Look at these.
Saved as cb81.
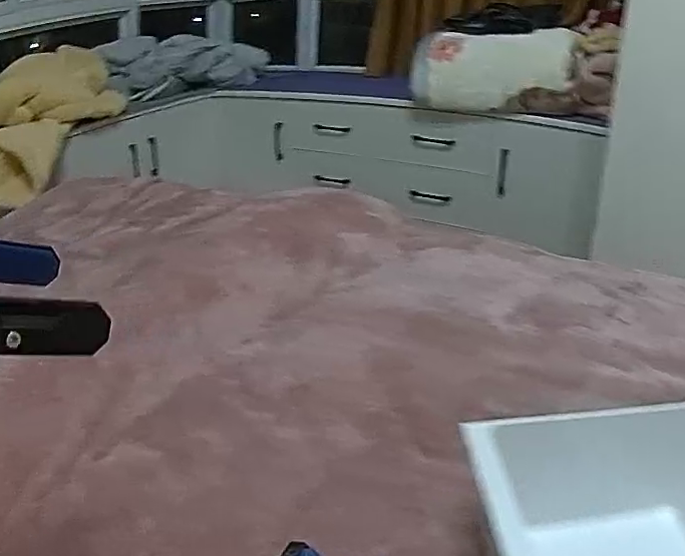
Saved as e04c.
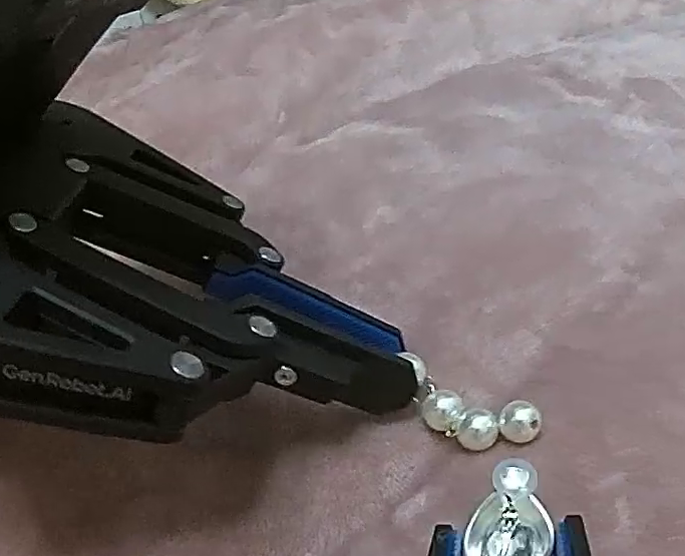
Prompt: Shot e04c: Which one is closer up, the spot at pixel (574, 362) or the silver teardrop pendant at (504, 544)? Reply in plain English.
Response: In the depth comparison of the spot at pixel (574, 362) and the silver teardrop pendant at (504, 544), the closer one is the silver teardrop pendant at (504, 544).

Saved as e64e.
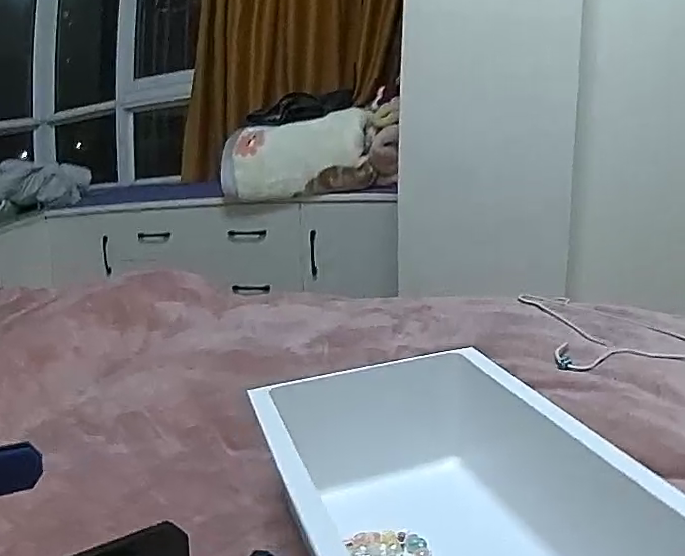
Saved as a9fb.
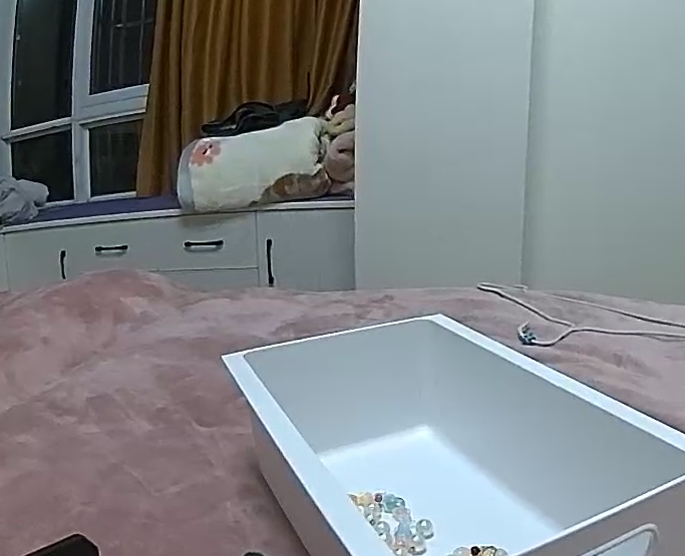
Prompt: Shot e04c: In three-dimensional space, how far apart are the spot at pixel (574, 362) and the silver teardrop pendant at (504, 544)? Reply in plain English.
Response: Straight-line distance, the spot at pixel (574, 362) to the silver teardrop pendant at (504, 544): 8.1 centimetres.

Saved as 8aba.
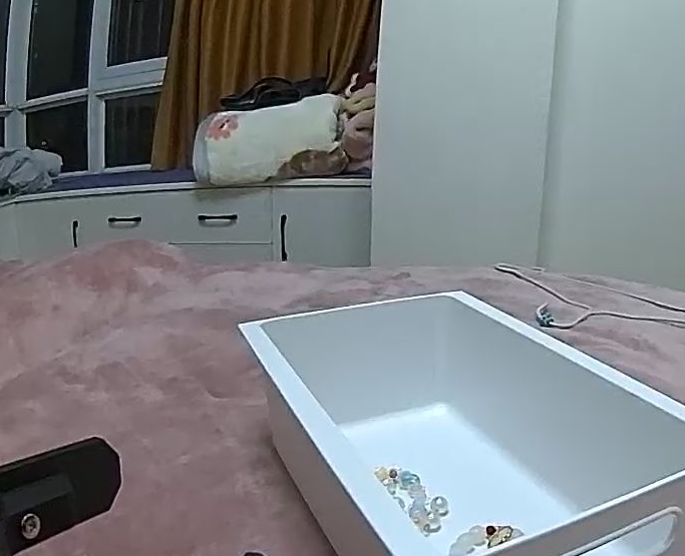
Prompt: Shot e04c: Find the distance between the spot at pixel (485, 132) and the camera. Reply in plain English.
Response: The distance between the lens and the spot at pixel (485, 132) is 27.0 centimetres.

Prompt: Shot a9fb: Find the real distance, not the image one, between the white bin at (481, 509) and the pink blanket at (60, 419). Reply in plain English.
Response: The Euclidean distance from the white bin at (481, 509) to the pink blanket at (60, 419) measures 38.3 centimetres.

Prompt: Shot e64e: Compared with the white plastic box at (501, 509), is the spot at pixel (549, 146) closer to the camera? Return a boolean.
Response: false

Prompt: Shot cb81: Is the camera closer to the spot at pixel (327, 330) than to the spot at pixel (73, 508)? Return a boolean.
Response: false

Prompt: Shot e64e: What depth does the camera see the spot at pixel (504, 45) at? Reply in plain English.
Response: The depth of the spot at pixel (504, 45) is 122.0 centimetres.

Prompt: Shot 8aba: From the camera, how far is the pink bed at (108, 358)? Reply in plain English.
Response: The camera sees the pink bed at (108, 358) at a depth of 57.4 centimetres.

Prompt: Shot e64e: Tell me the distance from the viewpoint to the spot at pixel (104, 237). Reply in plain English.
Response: The distance from the camera to the spot at pixel (104, 237) comes out to 205.8 centimetres.

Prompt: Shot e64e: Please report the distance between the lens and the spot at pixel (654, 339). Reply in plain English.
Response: Looking through the camera, the spot at pixel (654, 339) is about 67.3 centimetres away.

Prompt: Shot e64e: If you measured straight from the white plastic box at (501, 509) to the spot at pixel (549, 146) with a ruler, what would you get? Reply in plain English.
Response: The distance from the white plastic box at (501, 509) to the spot at pixel (549, 146) is 99.7 centimetres.

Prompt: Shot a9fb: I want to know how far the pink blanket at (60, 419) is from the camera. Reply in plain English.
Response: Judging by eye, the pink blanket at (60, 419) is 51.8 centimetres from the camera.

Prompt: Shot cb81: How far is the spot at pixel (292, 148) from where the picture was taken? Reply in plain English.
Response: In camera coordinates, the spot at pixel (292, 148) has a depth of 202.4 centimetres.

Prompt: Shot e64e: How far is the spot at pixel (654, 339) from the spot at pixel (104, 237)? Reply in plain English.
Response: Taking depth into account, the spot at pixel (654, 339) and the spot at pixel (104, 237) are 185.9 centimetres apart.

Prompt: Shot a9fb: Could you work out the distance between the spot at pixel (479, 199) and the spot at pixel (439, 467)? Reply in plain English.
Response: The straight-line distance between the spot at pixel (479, 199) and the spot at pixel (439, 467) is 96.8 centimetres.

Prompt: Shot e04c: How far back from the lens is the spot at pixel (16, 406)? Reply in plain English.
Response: The camera is separated from the spot at pixel (16, 406) by 10.4 centimetres.

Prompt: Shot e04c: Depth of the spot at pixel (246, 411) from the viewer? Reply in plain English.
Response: Judging by eye, the spot at pixel (246, 411) is 17.6 centimetres from the camera.

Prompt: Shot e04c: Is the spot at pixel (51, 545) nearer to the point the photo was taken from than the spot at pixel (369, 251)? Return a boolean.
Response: true

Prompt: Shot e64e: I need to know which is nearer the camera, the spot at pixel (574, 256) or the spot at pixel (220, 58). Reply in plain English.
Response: Of the spot at pixel (574, 256) and the spot at pixel (220, 58), the one in front from the camera's view is the spot at pixel (574, 256).

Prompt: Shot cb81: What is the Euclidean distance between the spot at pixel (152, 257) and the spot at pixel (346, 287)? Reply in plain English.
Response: The straight-line distance between the spot at pixel (152, 257) and the spot at pixel (346, 287) is 23.6 centimetres.

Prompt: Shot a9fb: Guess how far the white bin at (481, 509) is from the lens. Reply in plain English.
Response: Measured from the camera, the white bin at (481, 509) is 38.5 centimetres away.

